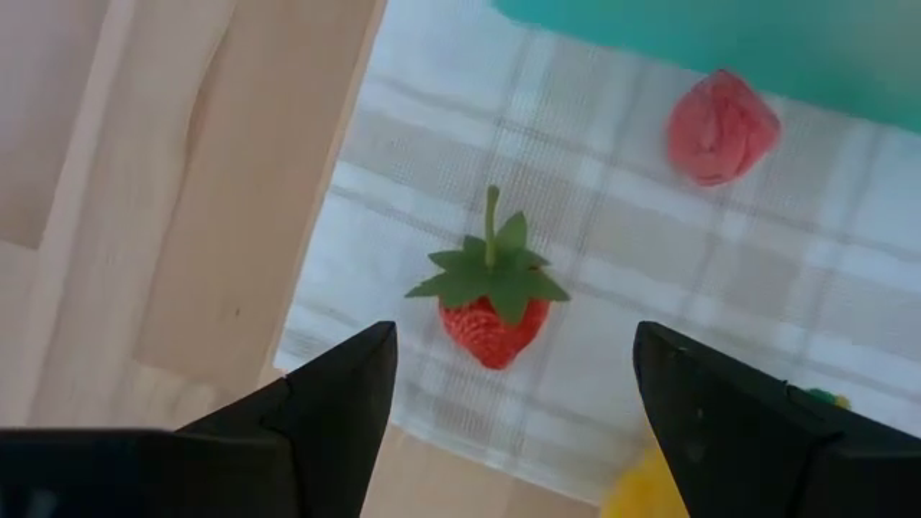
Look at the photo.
My fingers vs the small strawberry @ (494,288): how far apart, left to right? (in cm)
left: 0.2 cm
What's the approach distance from the fingertips to the small strawberry @ (494,288)? (in cm)
1.7 cm
